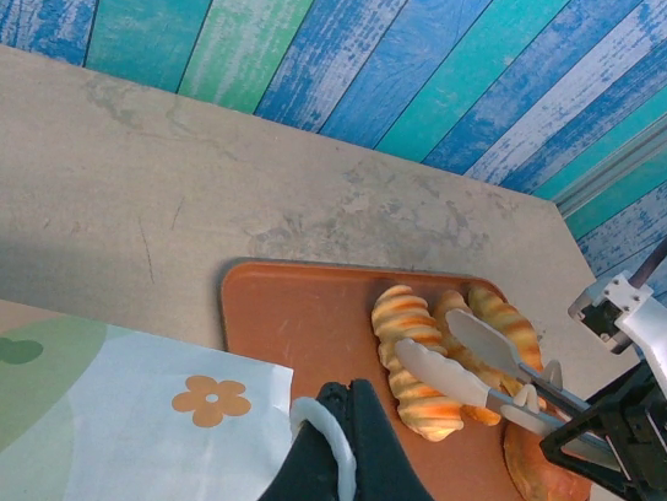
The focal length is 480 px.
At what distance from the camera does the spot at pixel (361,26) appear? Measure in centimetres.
52.5cm
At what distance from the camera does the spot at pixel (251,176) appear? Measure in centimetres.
50.9cm
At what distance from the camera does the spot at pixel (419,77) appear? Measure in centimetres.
60.6cm
